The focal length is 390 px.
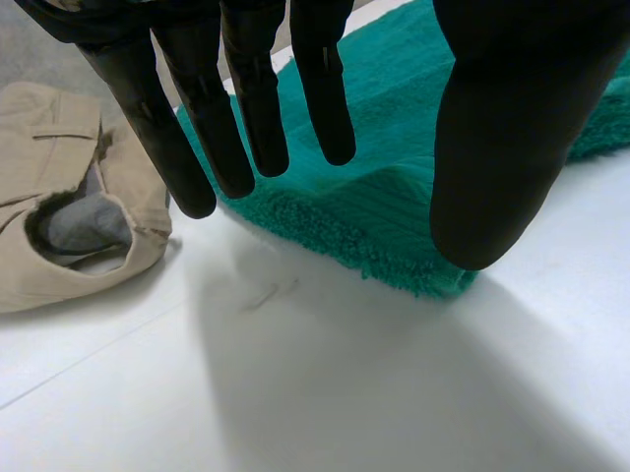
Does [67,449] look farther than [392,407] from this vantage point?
Yes

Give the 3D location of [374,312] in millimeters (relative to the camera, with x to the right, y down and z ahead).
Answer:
(21, 26, 138)

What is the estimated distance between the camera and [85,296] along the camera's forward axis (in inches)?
7.89

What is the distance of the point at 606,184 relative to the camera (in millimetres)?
147

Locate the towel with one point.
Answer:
(394,197)

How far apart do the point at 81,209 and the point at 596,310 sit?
0.231m

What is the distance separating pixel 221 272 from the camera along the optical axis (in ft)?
0.618

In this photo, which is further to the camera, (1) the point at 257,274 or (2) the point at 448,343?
(1) the point at 257,274

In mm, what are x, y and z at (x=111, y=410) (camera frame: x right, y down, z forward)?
(-79, 66, 147)

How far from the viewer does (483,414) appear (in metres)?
0.108

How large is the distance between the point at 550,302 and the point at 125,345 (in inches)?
6.62

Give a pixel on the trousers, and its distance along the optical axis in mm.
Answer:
[59,197], 257 mm

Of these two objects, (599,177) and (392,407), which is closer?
(392,407)

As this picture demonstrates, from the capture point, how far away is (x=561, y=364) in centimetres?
11.0

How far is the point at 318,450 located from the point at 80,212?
17.3 cm

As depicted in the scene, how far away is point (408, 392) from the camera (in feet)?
0.387

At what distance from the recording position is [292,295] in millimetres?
159

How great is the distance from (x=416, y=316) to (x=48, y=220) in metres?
0.205

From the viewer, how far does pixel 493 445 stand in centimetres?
10.2
